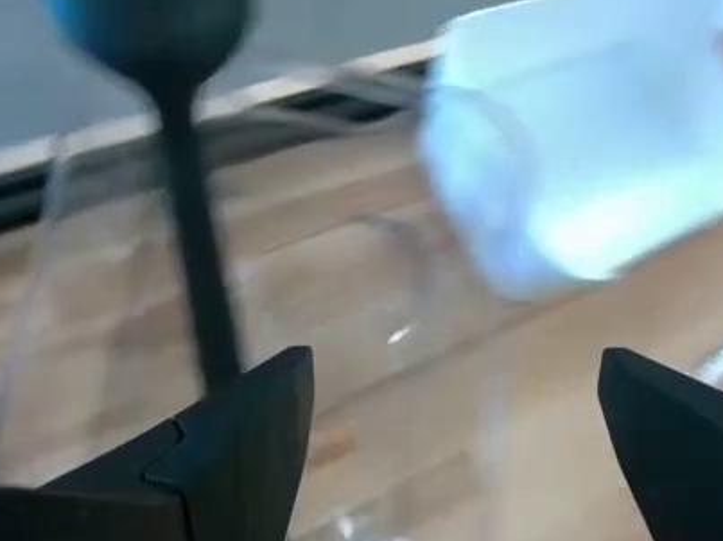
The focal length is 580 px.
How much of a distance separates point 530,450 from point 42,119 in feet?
0.978

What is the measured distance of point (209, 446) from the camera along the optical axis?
69 millimetres

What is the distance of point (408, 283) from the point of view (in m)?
0.308

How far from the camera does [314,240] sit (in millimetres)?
307

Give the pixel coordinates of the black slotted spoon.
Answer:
(178, 122)

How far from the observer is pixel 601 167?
34.5 centimetres

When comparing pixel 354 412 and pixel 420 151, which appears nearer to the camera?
pixel 354 412

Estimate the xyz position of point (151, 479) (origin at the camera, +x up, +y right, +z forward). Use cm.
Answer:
(-2.2, -2.2, 6.2)

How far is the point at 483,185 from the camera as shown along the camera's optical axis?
10.79 inches

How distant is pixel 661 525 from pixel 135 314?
251 millimetres

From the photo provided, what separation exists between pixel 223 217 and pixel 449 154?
0.390 feet

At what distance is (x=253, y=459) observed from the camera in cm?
7.8

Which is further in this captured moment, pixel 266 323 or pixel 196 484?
pixel 266 323

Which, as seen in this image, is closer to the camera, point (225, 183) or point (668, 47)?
point (225, 183)

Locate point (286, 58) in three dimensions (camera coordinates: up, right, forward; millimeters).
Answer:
(120, -42, 331)

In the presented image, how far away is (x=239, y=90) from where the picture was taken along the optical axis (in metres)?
0.320

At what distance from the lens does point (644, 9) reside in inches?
12.95

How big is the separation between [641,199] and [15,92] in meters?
0.349
